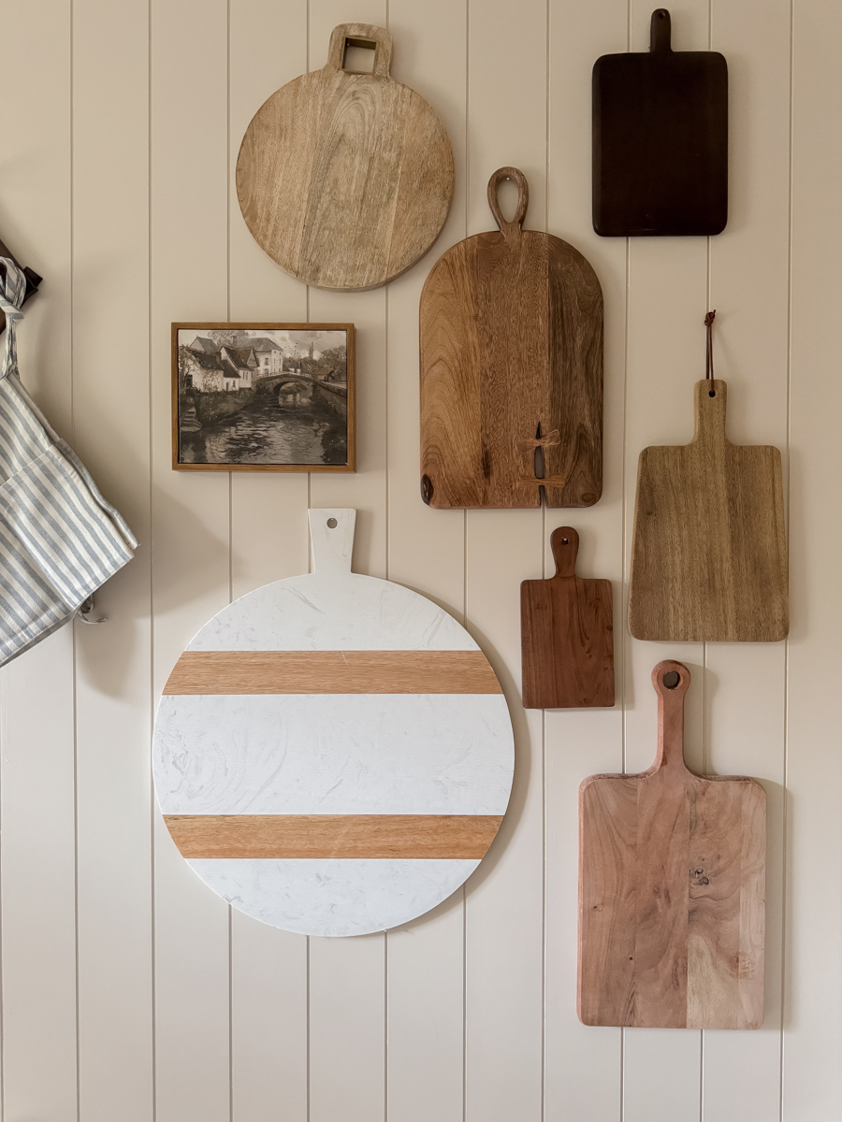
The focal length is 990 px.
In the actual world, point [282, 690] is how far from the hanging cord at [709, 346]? 641 millimeters.
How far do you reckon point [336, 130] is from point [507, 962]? 992 millimeters.
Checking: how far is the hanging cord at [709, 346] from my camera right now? 1157 millimeters.
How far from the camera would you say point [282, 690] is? 1158 millimeters.
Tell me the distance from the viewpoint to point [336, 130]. 1145 millimeters.
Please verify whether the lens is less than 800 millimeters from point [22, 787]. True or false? False.
